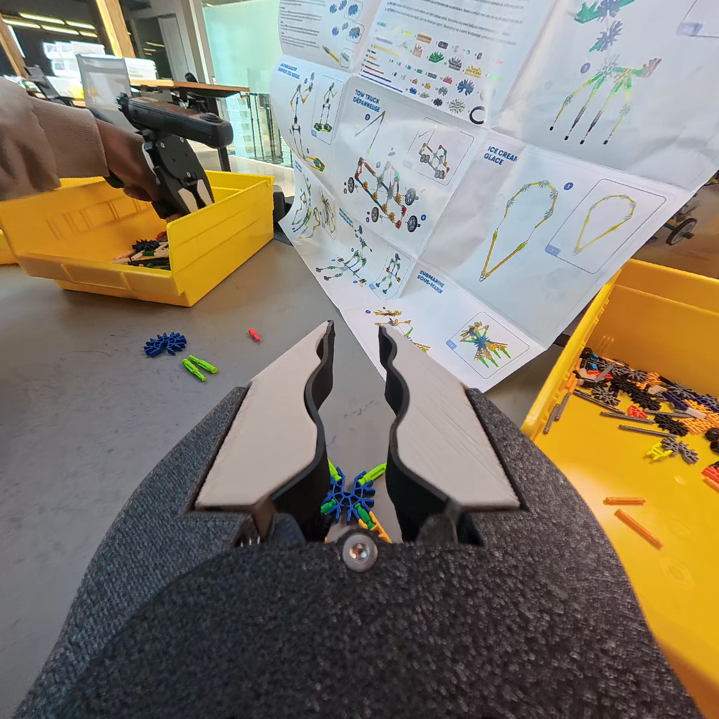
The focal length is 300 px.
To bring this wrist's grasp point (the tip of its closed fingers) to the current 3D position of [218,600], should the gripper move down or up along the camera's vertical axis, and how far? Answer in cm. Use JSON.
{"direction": "down", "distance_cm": 5.1}

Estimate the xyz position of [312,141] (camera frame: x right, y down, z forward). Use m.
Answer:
(-0.069, -0.317, 0.440)

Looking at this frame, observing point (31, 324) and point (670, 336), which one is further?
point (31, 324)

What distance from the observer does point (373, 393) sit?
0.281 m

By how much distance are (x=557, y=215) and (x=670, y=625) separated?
0.942ft

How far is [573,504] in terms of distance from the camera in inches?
2.50

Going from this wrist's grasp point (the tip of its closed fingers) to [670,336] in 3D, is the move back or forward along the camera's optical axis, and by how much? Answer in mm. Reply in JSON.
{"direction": "forward", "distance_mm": 134}

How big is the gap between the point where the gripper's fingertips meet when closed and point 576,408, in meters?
0.237

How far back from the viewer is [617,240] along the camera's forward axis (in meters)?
0.240

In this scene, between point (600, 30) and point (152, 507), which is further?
point (600, 30)

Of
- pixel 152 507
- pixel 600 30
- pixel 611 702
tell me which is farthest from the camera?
pixel 600 30

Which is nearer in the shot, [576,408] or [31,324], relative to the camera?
[576,408]

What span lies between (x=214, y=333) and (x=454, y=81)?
373 mm

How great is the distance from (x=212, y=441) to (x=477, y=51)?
1.404ft

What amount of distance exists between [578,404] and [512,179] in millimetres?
228

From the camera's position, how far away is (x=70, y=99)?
2958 mm

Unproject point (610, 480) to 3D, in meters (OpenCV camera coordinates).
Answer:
(0.183, 0.088, 0.220)

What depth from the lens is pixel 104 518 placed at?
0.621 ft

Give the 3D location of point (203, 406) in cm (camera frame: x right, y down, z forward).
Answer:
(-13.4, 4.0, 26.1)

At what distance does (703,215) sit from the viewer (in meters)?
0.285

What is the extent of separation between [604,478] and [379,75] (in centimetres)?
46.7

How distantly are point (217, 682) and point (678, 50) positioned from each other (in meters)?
0.402

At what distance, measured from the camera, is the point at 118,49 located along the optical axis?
12.144 ft

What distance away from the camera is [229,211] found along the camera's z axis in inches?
15.97

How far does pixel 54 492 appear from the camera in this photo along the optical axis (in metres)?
0.199

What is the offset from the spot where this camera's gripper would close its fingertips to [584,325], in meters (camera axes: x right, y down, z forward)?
(0.145, -0.008, 0.042)

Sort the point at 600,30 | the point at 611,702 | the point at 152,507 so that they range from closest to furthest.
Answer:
the point at 611,702 < the point at 152,507 < the point at 600,30
